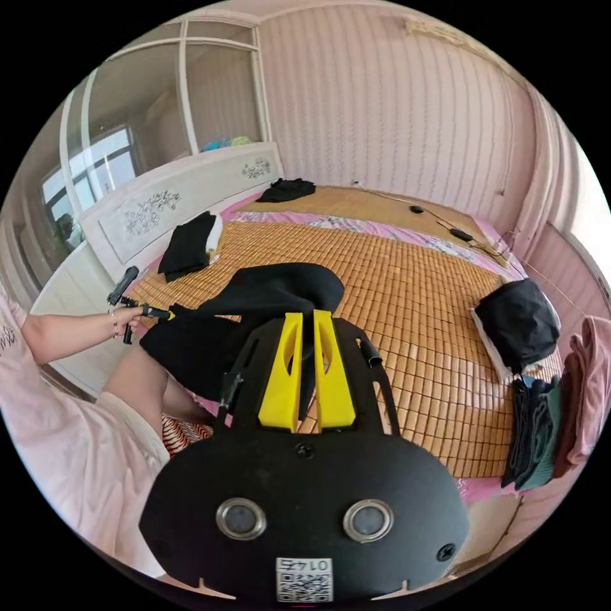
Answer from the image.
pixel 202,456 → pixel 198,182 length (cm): 165.2
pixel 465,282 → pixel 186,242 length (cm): 129.0
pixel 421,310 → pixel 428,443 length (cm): 38.5
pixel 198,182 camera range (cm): 101.6
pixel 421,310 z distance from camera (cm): 50.2
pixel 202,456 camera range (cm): 3.9
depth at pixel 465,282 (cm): 56.2
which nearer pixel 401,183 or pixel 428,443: pixel 428,443
